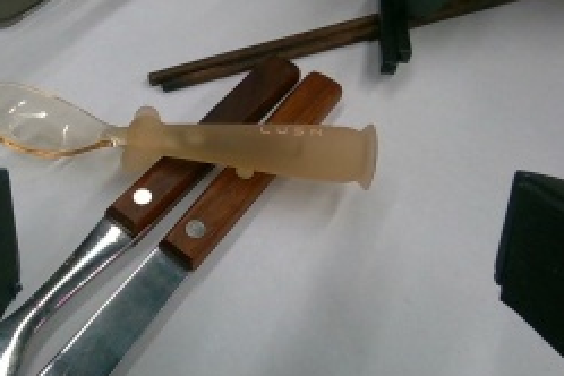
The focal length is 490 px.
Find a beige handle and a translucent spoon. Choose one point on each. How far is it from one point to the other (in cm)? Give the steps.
Beige handle: at (320, 152), depth: about 15.0 cm
Translucent spoon: at (30, 121), depth: about 16.4 cm
Offset in the image plane: about 9.4 cm
Depth offset = 16.4 - 15.0 = 1.4 cm
Straight-line distance = sqrt(offset in the image plane^2 + depth offset^2) = sqrt(9.4^2 + 1.4^2) = 9.5 cm
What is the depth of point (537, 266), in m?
0.077
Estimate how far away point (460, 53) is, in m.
0.227
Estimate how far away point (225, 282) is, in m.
0.147
